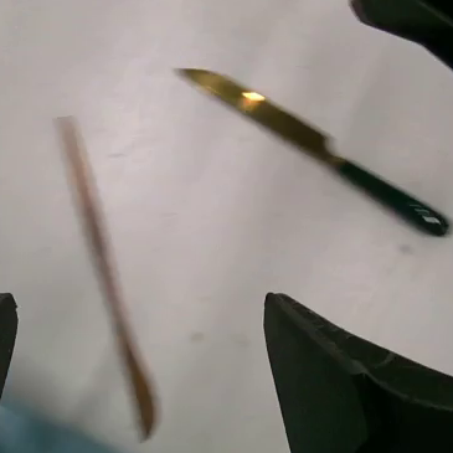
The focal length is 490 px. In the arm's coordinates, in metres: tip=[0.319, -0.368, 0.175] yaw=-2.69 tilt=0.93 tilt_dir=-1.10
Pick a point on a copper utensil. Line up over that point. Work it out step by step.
Copper utensil: pixel (104, 272)
Going straight down, the gripper lands at: (152, 286)
Offset right in the image ≈ -0.030 m
Offset up in the image ≈ 0.009 m
Image right, in the arm's axes = (cos(yaw), sin(yaw)) = (cos(-2.69), sin(-2.69)) = (-0.900, -0.436)
Image up, in the arm's axes = (-sin(yaw), cos(yaw)) = (0.436, -0.900)
Move = offset right × image right + offset up × image up = -0.030 × (-0.900, -0.436) + 0.009 × (0.436, -0.900) = (0.031, 0.005) m
New position = tip + move = (0.319, -0.368) + (0.031, 0.005) = (0.350, -0.363) m
Distance to move = √(0.031² + 0.005²) = 0.031 m
Lined up to begin with (within 0.02 m)? 0.031 ≥ 0.02, so no
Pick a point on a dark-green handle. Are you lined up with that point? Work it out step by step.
Dark-green handle: pixel (387, 195)
Going straight down, the gripper lands at: (152, 286)
Offset right in the image ≈ 0.149 m
Offset up in the image ≈ 0.057 m
Image right, in the arm's axes = (cos(yaw), sin(yaw)) = (cos(-2.69), sin(-2.69)) = (-0.900, -0.436)
Image up, in the arm's axes = (-sin(yaw), cos(yaw)) = (0.436, -0.900)
Move = offset right × image right + offset up × image up = 0.149 × (-0.900, -0.436) + 0.057 × (0.436, -0.900) = (-0.109, -0.116) m
New position = tip + move = (0.319, -0.368) + (-0.109, -0.116) = (0.210, -0.484) m
Distance to move = √((-0.109)² + (-0.116)²) = 0.159 m
Lined up (within 0.02 m)? 0.159 ≥ 0.02, so no
